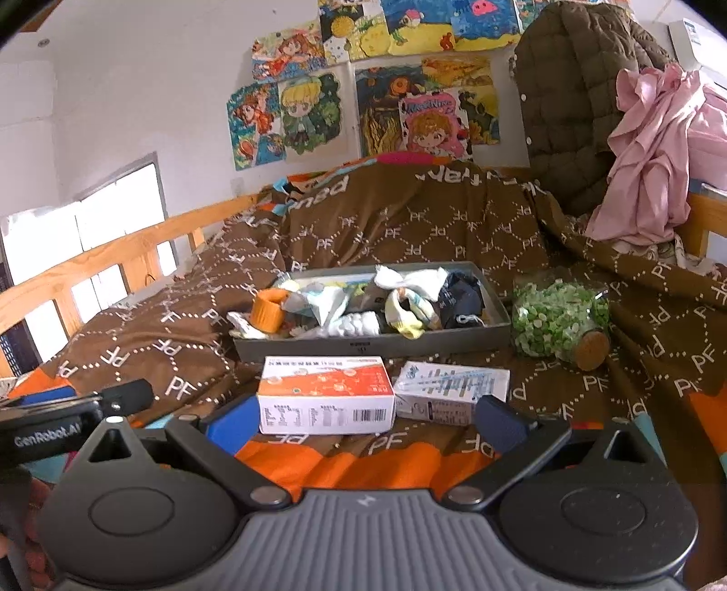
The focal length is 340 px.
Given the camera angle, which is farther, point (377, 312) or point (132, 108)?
point (132, 108)

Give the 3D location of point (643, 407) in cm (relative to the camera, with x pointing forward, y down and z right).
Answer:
(21.2, 8.0, 24.0)

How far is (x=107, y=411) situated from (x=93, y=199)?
2.27m

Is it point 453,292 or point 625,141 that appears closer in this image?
point 453,292

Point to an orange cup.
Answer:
(269, 310)

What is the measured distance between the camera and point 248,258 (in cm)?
66.2

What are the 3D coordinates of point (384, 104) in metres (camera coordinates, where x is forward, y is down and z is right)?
(1.084, -0.790, 0.060)

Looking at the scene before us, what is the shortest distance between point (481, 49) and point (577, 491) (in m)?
1.38

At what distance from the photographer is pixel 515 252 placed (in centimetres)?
59.1

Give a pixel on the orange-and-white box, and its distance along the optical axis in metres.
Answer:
[324,393], 0.299 metres

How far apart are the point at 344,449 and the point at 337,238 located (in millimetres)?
513

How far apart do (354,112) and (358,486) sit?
4.141 feet

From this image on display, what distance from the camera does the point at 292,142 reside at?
1.21 meters

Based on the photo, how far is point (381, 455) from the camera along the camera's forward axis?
278 mm

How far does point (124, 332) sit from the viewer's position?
35.6 centimetres

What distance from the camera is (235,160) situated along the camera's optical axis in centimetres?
127.6

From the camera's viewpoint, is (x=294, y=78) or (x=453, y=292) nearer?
(x=453, y=292)

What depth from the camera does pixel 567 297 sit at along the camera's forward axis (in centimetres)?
35.7

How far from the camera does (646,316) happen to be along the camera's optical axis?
1.038ft
